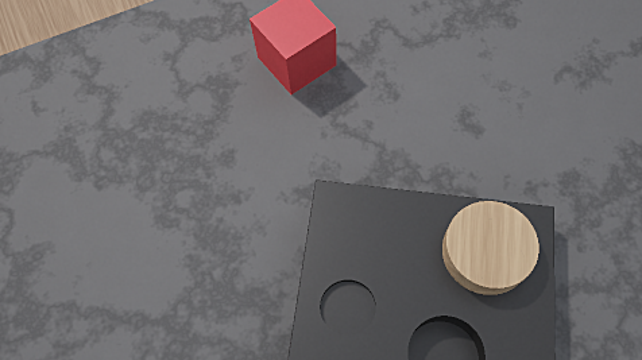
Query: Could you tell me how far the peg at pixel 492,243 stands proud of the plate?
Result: 1.4 cm
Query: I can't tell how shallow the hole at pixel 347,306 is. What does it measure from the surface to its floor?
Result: 0.4 cm
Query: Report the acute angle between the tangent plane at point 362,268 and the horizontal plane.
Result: 0 degrees
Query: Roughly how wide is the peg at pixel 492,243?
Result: 4.9 cm
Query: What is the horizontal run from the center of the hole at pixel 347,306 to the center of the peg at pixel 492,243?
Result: 8.3 cm
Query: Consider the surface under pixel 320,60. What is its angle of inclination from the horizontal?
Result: 90 degrees
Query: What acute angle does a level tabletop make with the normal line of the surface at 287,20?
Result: 90 degrees
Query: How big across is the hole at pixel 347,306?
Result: 3.0 cm
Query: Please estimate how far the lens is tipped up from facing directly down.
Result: 25 degrees
